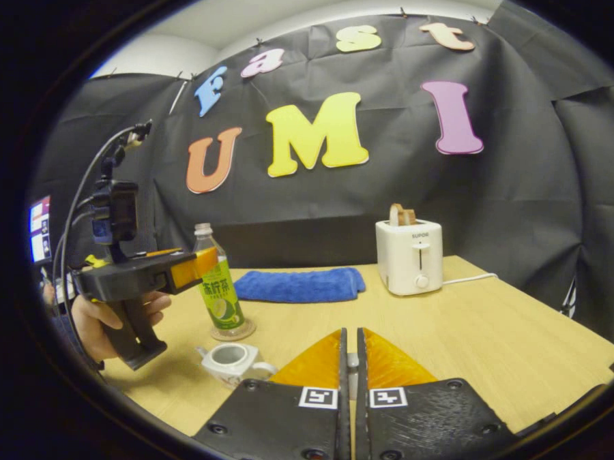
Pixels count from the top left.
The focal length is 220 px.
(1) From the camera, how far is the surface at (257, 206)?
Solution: Around 801 millimeters
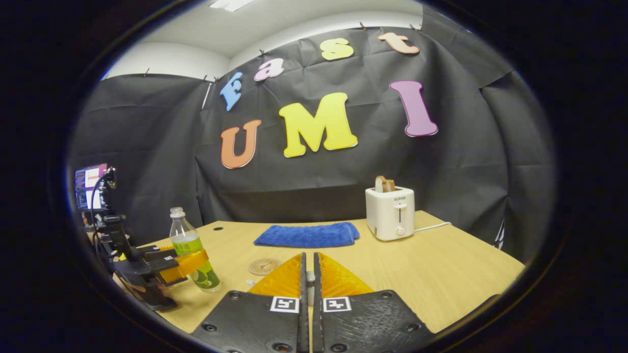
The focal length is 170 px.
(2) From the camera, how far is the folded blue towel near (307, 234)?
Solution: Around 576 millimeters
